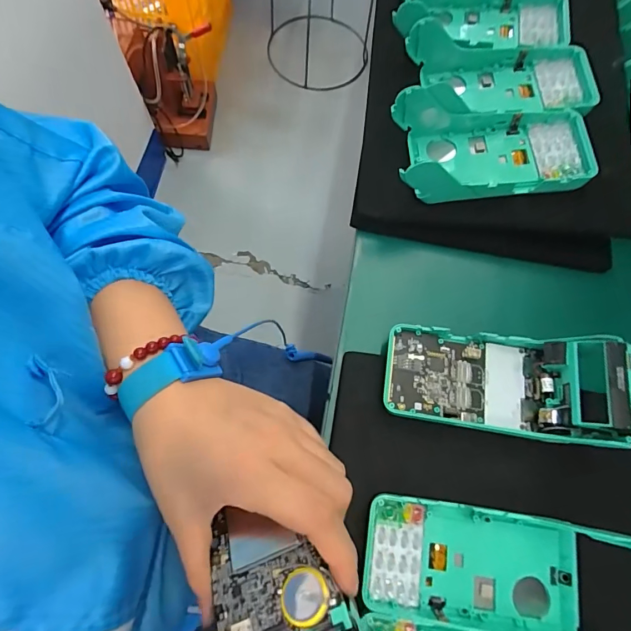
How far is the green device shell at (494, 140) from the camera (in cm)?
35.0
